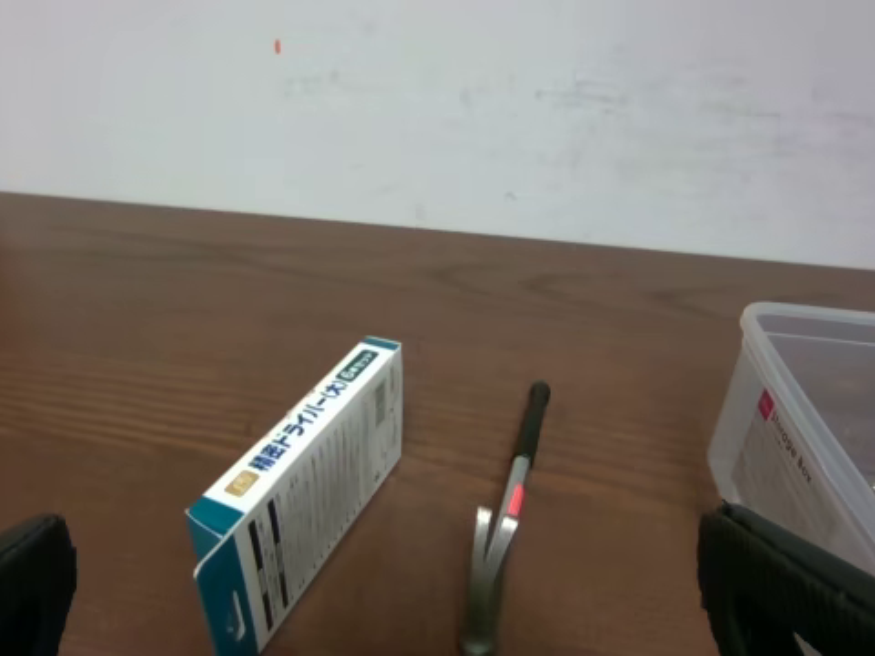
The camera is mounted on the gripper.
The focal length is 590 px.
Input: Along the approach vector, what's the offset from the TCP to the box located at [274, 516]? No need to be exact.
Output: The box located at [274, 516] is 4in ahead.
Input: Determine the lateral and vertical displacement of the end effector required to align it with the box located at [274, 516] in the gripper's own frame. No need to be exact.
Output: The sideways and vertical offset from the gripper's axis to the box located at [274, 516] is 2in to the left and 4in down.
